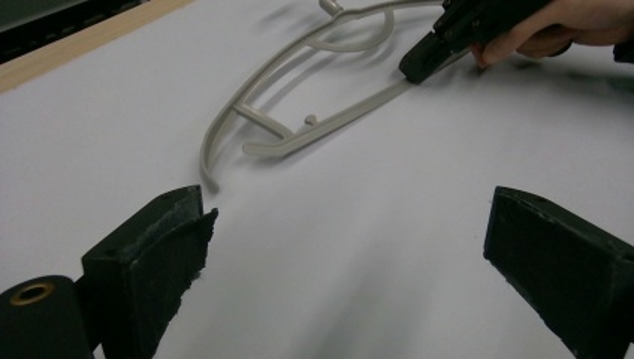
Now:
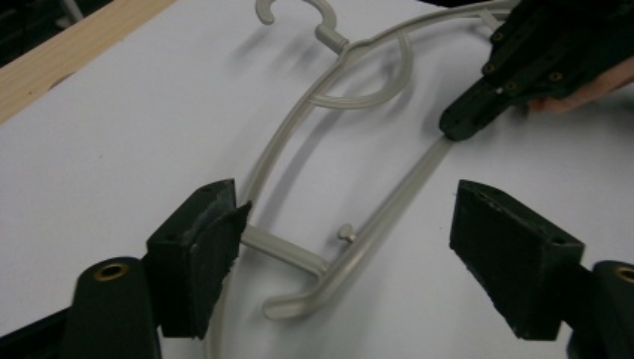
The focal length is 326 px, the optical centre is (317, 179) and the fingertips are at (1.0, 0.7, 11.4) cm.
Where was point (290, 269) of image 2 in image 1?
[266, 132]
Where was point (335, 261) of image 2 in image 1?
[299, 132]
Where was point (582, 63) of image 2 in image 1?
[494, 12]
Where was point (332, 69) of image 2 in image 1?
[325, 24]
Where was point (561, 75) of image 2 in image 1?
[479, 21]
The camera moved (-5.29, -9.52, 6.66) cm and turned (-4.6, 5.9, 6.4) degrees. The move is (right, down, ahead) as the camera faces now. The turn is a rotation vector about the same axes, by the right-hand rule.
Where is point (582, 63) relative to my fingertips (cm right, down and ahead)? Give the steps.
Same point in image 1: (494, 12)
Lens distortion: small
With the camera's turn undone = (494, 12) rotated by (4.6, -5.9, -6.4) degrees = (439, -31)
Parallax in x = 439 - 582 = -143 px
Pixels from centre = 439 - 317 = 122 px
Depth = (focal length · move right - pixels from centre · move ahead) / parallax = (326 · (-5.29) - 122 · 6.66) / (-143) = (-1724.54 - 812.52) / (-143) = -2537.06 / (-143) = 17.7 cm
Right of the camera ≈ 14.6 cm
Down from the camera ≈ -6.4 cm
From the fingertips = (right, down, depth) - fingertips = (14.6, -6.4, 17.7) - (1.0, 0.7, 11.4) = (13.6, -7.1, 6.3) cm
Between the fingers? no
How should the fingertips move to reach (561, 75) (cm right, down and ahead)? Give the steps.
Same point in image 1: (479, 21)
Lens distortion: small
With the camera's turn undone = (479, 21) rotated by (4.6, -5.9, -6.4) degrees = (426, -21)
Parallax in x = 426 - 561 = -135 px
Pixels from centre = 426 - 317 = 109 px
Depth = (focal length · move right - pixels from centre · move ahead) / parallax = (326 · (-5.29) - 109 · 6.66) / (-135) = (-1724.54 - 725.94) / (-135) = -2450.48 / (-135) = 18.2 cm
Right of the camera ≈ 13.8 cm
Down from the camera ≈ -5.9 cm
From the fingertips = (right, down, depth) - fingertips = (13.8, -5.9, 18.2) - (1.0, 0.7, 11.4) = (12.8, -6.6, 6.8) cm
Between the fingers? no
